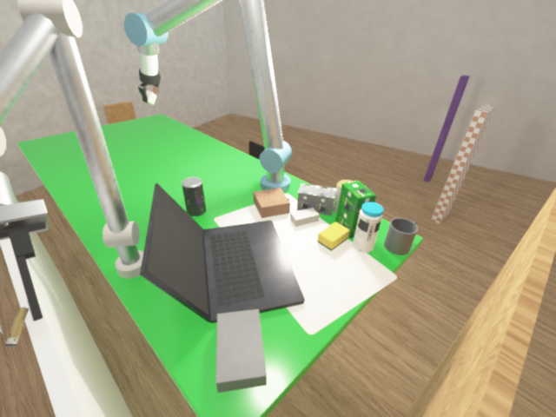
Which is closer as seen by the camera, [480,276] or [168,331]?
[168,331]

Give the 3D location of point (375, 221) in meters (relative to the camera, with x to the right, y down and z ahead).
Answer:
(0.266, 0.037, 0.784)

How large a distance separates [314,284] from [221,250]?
0.278m

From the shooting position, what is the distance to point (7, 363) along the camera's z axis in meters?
1.458

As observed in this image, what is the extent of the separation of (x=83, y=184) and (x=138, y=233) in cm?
59.1

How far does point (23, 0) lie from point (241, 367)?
2.312 feet

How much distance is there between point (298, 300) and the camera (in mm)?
691

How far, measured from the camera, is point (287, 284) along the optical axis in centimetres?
73.0

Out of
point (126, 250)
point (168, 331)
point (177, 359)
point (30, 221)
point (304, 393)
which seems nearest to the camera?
point (30, 221)

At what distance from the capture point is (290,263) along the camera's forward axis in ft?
2.649

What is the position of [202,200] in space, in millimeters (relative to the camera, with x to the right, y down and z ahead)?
(-250, -27, 959)

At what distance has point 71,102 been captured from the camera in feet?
1.736

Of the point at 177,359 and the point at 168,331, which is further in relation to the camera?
the point at 168,331

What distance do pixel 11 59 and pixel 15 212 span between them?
23.8 centimetres

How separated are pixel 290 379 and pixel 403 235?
486 millimetres

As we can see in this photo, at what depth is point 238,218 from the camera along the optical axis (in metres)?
0.976

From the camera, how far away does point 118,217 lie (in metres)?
0.665

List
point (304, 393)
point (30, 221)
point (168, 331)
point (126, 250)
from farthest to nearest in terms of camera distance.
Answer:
point (304, 393), point (126, 250), point (168, 331), point (30, 221)

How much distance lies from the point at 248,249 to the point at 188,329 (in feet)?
0.888

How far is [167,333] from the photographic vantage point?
2.051 ft

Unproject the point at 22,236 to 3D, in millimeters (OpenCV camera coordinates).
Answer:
(-347, 38, 391)

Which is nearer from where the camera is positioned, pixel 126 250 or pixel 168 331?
pixel 168 331

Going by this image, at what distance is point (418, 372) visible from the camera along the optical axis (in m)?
1.480
